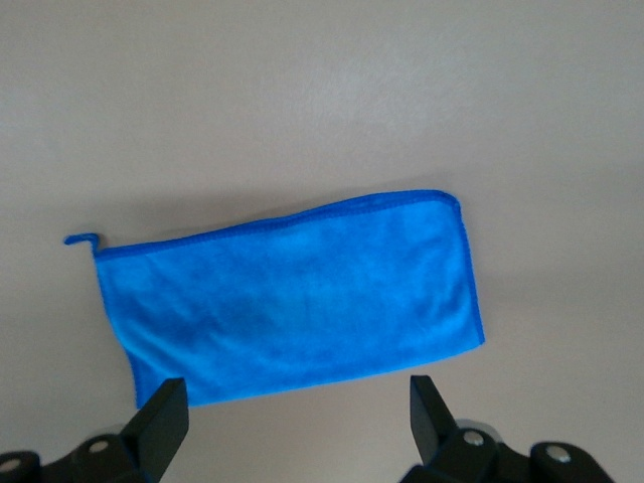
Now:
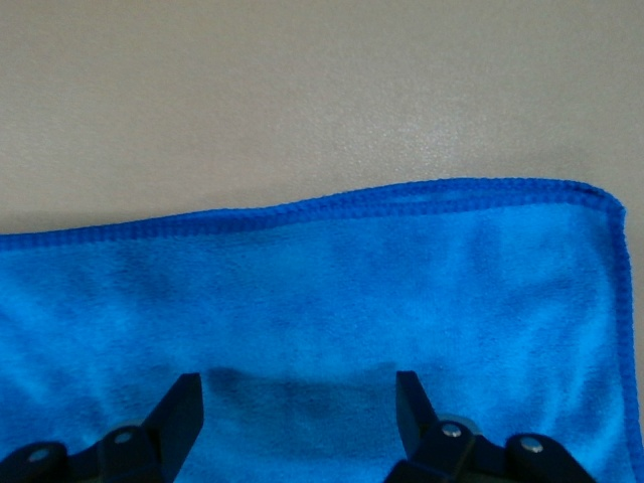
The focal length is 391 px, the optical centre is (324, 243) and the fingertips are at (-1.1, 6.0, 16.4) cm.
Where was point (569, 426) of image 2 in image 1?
[445, 308]
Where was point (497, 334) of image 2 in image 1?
[406, 267]
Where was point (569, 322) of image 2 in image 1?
[441, 258]
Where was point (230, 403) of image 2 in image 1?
[278, 312]
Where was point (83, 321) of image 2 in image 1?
[203, 279]
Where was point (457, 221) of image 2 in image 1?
[381, 214]
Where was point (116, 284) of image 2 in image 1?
[218, 260]
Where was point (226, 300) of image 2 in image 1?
[272, 263]
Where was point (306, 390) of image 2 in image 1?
[315, 302]
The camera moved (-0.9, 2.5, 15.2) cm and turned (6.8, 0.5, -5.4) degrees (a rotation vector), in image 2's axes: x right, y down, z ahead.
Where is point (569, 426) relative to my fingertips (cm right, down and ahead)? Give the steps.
Same point in image 1: (445, 308)
Lens distortion: small
Corrected for the turn = (445, 308) rotated by (-6.8, -0.5, 5.4) degrees = (436, 368)
Parallax in x = 436 − 569 = -133 px
Pixels from centre = 436 − 324 = 112 px
Depth = (focal length × move right − pixels from centre × move ahead) / parallax = (391 × (-0.9) − 112 × 15.2) / (-133) = (-351.9 − 1702.4) / (-133) = -2054.3 / (-133) = 15.4 cm
Right of the camera ≈ 9.8 cm
Down from the camera ≈ 7.3 cm
From the fingertips = (right, down, depth) − fingertips = (9.8, 7.3, 15.4) − (-1.1, 6.0, 16.4) = (10.9, 1.3, -1.0) cm
Is that point where the fingertips would close? no
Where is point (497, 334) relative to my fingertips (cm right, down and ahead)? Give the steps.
Same point in image 1: (406, 267)
Lens distortion: small
Corrected for the turn = (406, 267) rotated by (-6.8, -0.5, 5.4) degrees = (399, 322)
Parallax in x = 399 − 497 = -98 px
Pixels from centre = 399 − 324 = 75 px
Depth = (focal length × move right − pixels from centre × move ahead) / parallax = (391 × (-0.9) − 75 × 15.2) / (-98) = (-351.9 − 1140) / (-98) = -1491.9 / (-98) = 15.2 cm
Right of the camera = (x − centre x) × depth / focal length = (497 − 324) × 15.2 / 391 = 6.7 cm
Down from the camera = (y − centre y) × depth / focal length = (334 − 243) × 15.2 / 391 = 3.5 cm
From the fingertips = (right, down, depth) − fingertips = (6.7, 3.5, 15.2) − (-1.1, 6.0, 16.4) = (7.8, -2.5, -1.2) cm
Is that point where the fingertips would close? no
